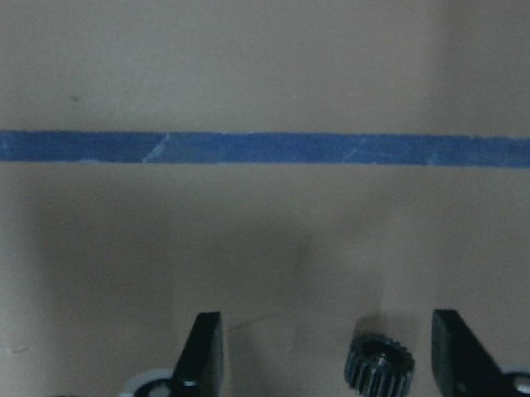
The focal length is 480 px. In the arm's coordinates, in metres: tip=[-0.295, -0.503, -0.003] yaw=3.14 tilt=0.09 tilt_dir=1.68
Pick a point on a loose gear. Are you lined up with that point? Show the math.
Loose gear: at (377, 370)
Where the gripper would land: (324, 323)
Error right in the picture ≈ 0.016 m
Error up in the picture ≈ -0.009 m
Picture right, in the arm's axes = (cos(yaw), sin(yaw)) = (cos(3.14), sin(3.14)) = (-1.000, 0.002)
Picture up, in the arm's axes = (-sin(yaw), cos(yaw)) = (-0.002, -1.000)
Move = error right * picture right + error up * picture up = 0.016 * (-1.000, 0.002) + (-0.009) * (-0.002, -1.000) = (-0.016, 0.009) m
Goal = tip + move = (-0.295, -0.503) + (-0.016, 0.009) = (-0.311, -0.494) m
Length of the move = sqrt((-0.016)^2 + 0.009^2) = 0.018 m
Lined up (within 0.02 m)? 0.018 < 0.02, so yes
